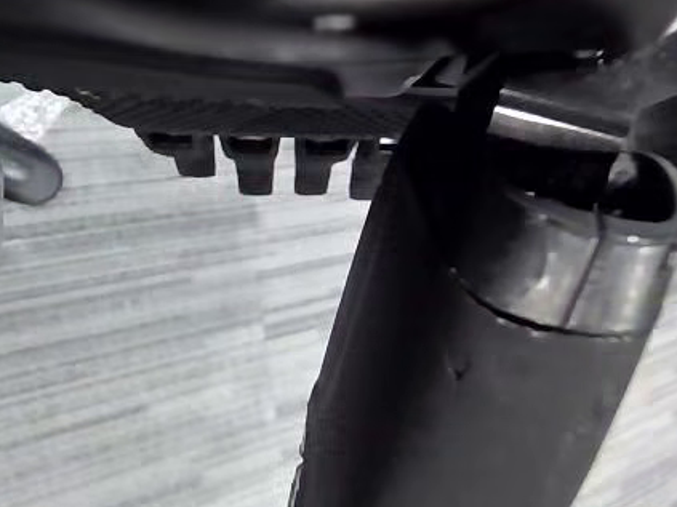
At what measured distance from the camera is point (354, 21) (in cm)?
4.7

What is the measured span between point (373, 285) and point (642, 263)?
2.6 cm

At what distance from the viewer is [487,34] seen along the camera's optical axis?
4.9 centimetres

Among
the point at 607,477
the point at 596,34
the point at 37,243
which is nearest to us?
the point at 596,34

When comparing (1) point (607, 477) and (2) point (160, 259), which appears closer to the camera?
(2) point (160, 259)

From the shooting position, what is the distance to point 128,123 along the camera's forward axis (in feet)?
0.282

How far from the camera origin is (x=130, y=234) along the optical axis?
562mm

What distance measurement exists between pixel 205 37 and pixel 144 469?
2.274 feet

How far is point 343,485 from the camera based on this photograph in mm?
60

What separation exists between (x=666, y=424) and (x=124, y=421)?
119.5 cm

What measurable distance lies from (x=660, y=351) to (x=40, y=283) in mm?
1206

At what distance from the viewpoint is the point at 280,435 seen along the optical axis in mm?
709

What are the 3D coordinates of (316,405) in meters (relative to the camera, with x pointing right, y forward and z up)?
(-0.004, 0.072, -0.023)

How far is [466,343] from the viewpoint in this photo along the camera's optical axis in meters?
0.048

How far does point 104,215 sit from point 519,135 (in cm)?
57.5

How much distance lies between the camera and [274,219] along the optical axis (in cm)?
64.7

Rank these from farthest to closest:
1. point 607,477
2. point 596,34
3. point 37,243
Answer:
point 607,477 > point 37,243 > point 596,34

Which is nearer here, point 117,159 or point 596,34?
point 596,34

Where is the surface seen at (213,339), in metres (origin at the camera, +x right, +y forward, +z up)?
(-0.169, 0.632, -0.118)

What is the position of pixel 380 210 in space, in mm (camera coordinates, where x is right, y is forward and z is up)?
(5, 60, 5)

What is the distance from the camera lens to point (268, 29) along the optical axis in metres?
0.047

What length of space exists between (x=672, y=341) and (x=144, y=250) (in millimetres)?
1144
